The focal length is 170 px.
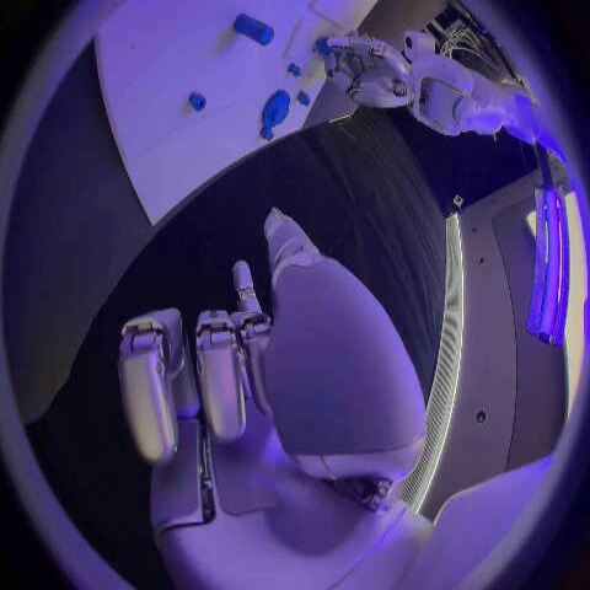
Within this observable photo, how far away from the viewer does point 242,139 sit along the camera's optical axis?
0.227 meters

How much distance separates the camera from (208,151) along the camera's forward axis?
0.607ft

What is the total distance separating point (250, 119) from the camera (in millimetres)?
199

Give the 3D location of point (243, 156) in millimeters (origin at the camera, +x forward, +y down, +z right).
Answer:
(270, -214, -88)

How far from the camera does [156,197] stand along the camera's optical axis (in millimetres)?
161

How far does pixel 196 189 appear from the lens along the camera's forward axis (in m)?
0.228

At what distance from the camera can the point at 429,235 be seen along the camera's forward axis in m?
1.400

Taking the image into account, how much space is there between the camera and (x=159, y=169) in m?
0.132

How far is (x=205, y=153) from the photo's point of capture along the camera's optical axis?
0.183 metres

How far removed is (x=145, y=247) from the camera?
20.9 cm
